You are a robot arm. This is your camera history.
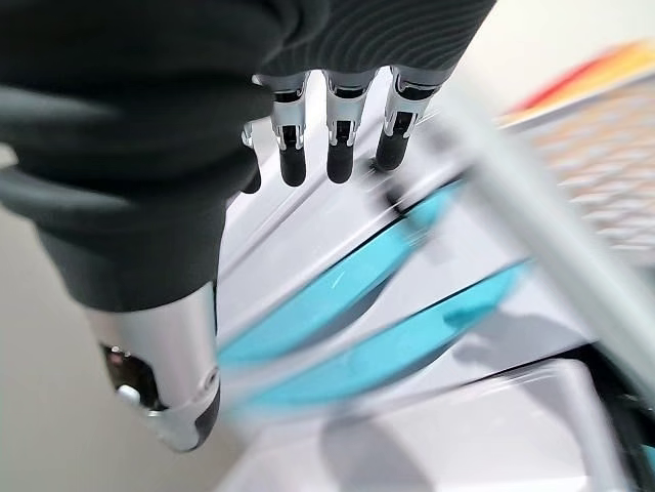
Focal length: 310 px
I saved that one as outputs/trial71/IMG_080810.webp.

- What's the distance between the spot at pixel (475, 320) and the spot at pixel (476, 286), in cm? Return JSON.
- {"estimate_cm": 3.0}
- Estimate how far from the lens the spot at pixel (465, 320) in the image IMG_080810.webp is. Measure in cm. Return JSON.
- {"estimate_cm": 26.3}
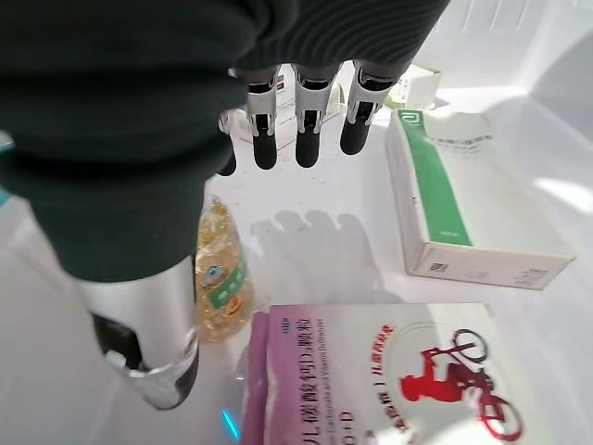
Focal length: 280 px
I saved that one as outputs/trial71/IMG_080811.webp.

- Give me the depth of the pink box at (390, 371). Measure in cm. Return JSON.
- {"estimate_cm": 13.5}
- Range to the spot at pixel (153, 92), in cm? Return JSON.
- {"estimate_cm": 4.6}
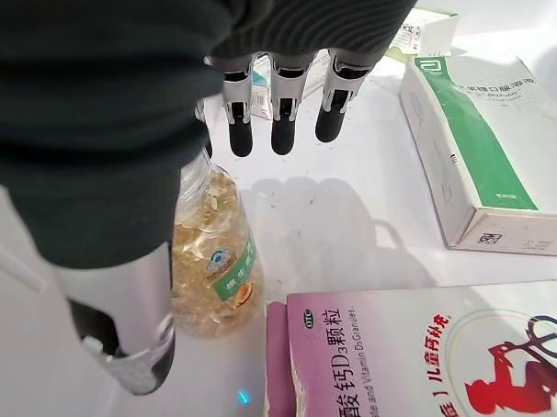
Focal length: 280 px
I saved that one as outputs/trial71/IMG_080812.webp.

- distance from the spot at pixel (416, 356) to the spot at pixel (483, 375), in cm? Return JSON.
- {"estimate_cm": 2.2}
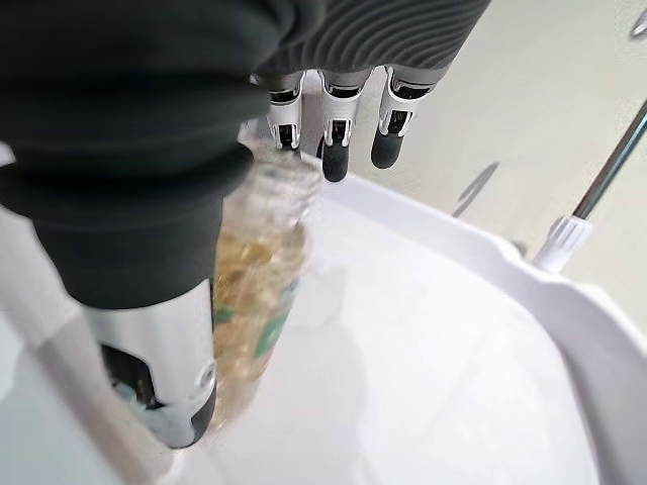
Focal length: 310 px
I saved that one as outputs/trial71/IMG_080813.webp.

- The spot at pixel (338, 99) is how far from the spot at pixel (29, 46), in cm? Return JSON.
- {"estimate_cm": 9.5}
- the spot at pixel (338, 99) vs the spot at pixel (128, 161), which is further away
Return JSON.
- {"estimate": "spot at pixel (338, 99)"}
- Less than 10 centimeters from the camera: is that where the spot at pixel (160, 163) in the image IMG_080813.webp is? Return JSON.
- {"estimate": true}
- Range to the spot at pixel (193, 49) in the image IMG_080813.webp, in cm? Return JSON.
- {"estimate_cm": 4.2}
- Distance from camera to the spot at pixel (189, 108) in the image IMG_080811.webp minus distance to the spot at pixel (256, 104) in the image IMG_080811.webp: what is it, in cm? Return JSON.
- {"estimate_cm": -7.5}
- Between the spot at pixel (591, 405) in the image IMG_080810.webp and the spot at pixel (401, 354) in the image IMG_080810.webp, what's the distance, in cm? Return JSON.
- {"estimate_cm": 14.6}
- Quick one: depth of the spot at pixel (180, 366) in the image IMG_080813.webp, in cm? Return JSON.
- {"estimate_cm": 6.7}
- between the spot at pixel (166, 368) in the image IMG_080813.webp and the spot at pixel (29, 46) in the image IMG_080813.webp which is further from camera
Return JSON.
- {"estimate": "spot at pixel (166, 368) in the image IMG_080813.webp"}
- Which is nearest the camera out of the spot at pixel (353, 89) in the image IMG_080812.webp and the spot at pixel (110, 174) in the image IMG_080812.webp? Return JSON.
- {"estimate": "spot at pixel (110, 174) in the image IMG_080812.webp"}
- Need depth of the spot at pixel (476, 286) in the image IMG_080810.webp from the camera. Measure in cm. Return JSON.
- {"estimate_cm": 25.0}
